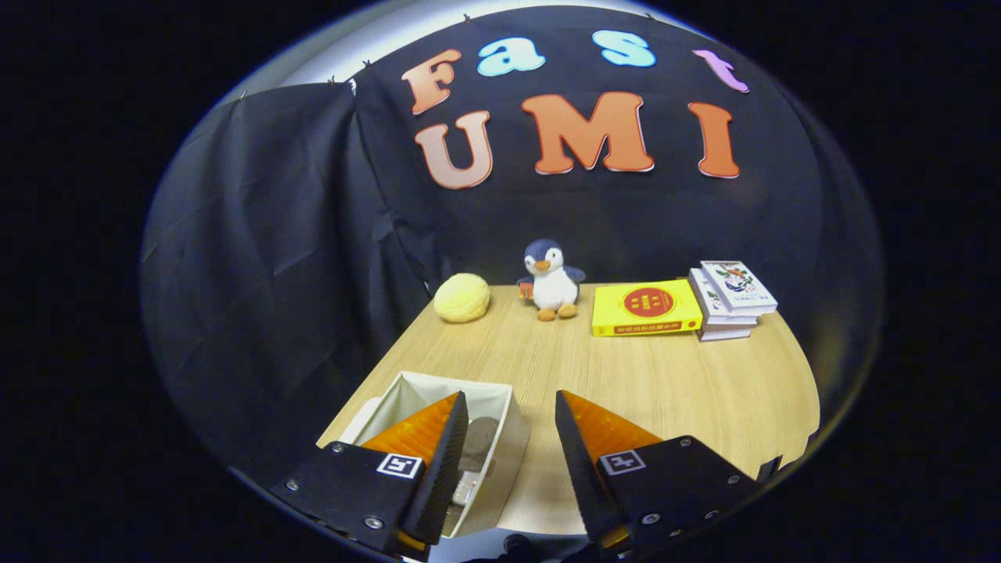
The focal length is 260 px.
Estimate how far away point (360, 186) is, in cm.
87.1
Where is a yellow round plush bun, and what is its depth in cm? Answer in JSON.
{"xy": [464, 292], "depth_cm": 69.3}
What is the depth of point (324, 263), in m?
0.794
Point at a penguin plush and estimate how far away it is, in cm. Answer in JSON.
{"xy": [554, 280], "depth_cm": 66.0}
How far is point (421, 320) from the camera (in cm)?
78.7
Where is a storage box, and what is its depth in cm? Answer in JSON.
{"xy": [415, 389], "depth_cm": 38.1}
